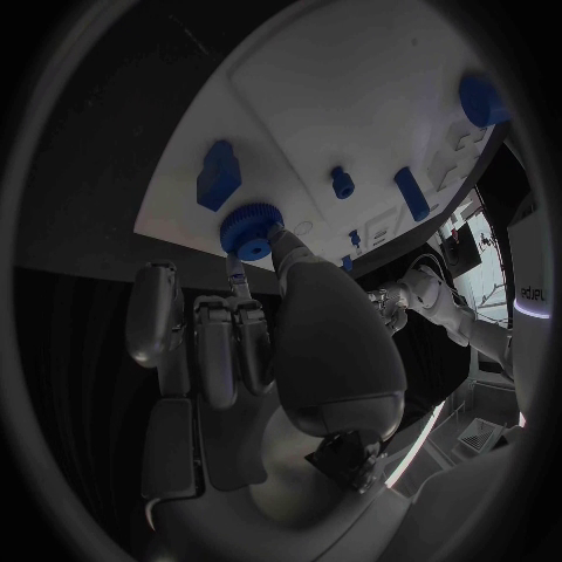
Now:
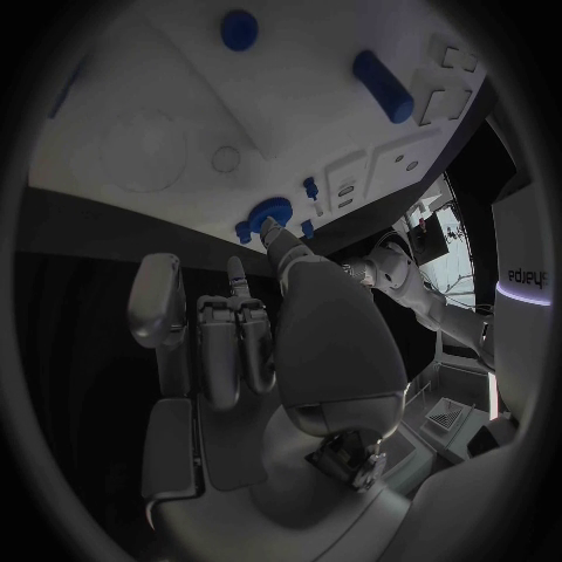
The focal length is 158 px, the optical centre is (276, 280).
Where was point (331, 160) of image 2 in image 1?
[370, 218]
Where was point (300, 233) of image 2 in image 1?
[341, 264]
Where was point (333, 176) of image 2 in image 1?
[371, 228]
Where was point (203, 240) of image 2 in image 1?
[266, 275]
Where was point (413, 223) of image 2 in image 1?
[446, 233]
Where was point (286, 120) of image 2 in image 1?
[346, 211]
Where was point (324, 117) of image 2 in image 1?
[369, 205]
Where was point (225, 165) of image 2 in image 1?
[299, 232]
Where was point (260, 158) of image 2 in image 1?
[322, 226]
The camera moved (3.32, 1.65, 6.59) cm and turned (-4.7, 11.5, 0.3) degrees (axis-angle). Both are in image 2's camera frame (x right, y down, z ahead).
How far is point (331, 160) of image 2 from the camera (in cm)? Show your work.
In image 1: (370, 218)
Lens distortion: too large to triangulate
Depth by eye ≈ 15.0 cm
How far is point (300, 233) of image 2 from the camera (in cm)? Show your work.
In image 1: (341, 264)
Lens distortion: too large to triangulate
Depth by eye ≈ 33.6 cm
